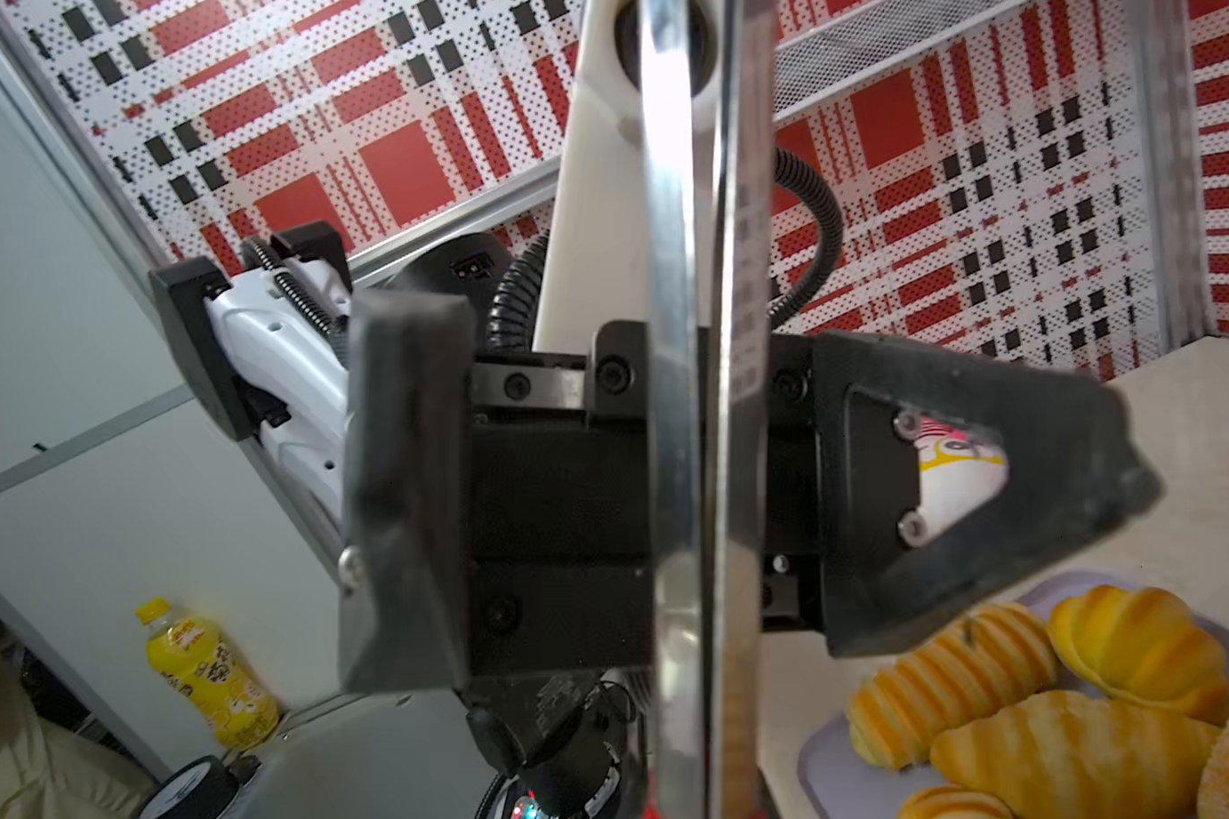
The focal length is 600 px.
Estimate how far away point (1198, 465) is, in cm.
50.8
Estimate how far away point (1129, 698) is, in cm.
33.7
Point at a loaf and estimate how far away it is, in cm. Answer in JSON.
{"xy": [984, 660], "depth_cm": 38.0}
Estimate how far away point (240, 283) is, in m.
0.315
